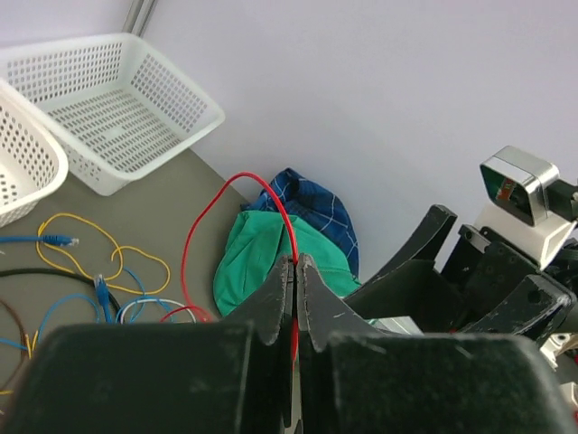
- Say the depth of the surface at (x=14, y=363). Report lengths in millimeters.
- 397 millimeters
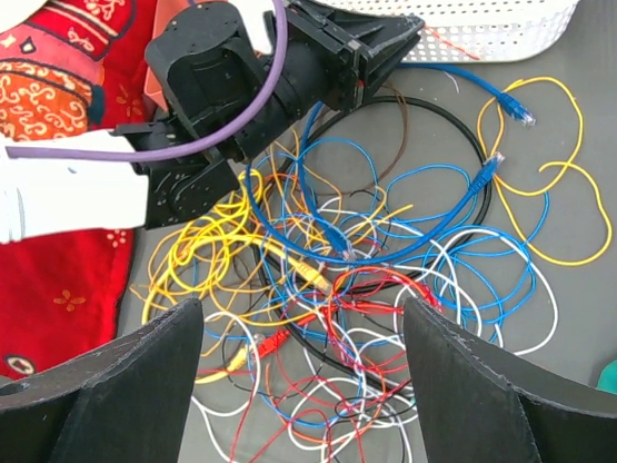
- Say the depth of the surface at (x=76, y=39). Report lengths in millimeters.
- 526 millimeters
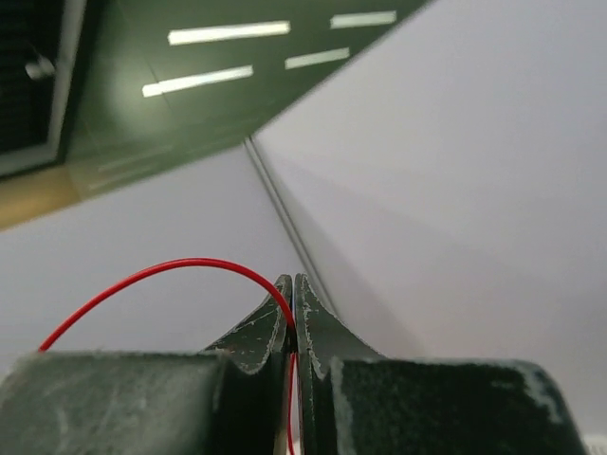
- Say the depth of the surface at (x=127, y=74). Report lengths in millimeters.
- 2037 millimeters
